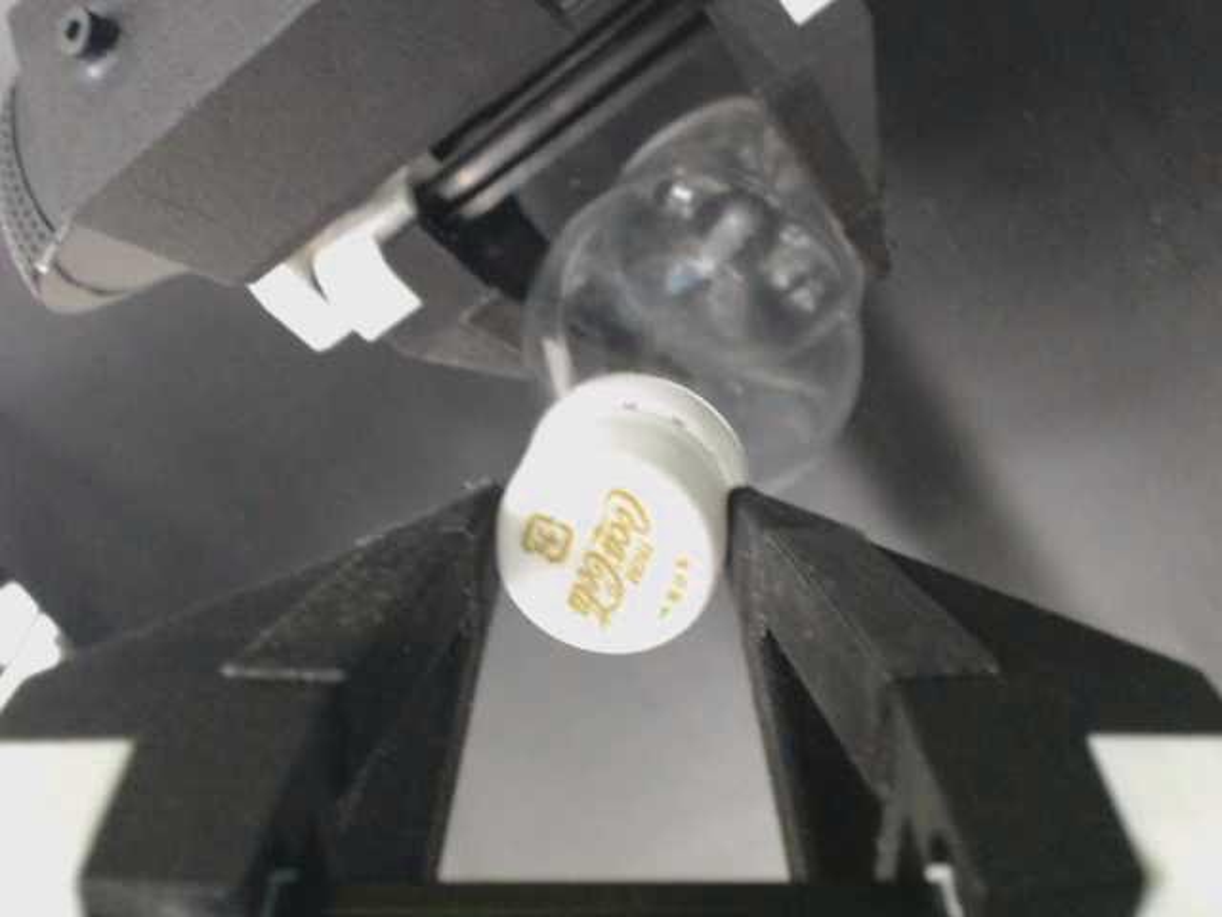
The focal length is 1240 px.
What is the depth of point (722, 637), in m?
0.41
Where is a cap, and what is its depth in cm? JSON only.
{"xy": [613, 505], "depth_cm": 16.2}
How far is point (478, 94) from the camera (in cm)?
15.1
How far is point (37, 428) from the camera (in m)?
0.43
